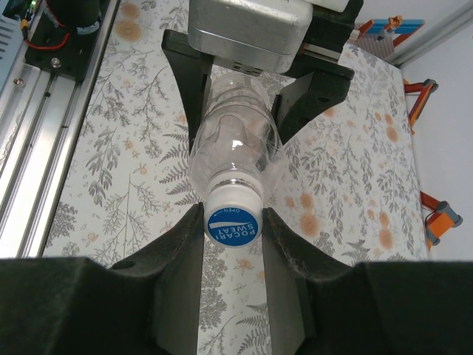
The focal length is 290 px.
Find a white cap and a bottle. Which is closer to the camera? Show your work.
White cap: at (233, 205), depth ≈ 13.6 cm
Bottle: at (237, 157), depth ≈ 16.6 cm
Depths: 13.6 < 16.6
Answer: white cap
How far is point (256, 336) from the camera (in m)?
0.058
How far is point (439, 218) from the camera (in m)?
0.663
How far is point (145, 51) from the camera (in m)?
0.462
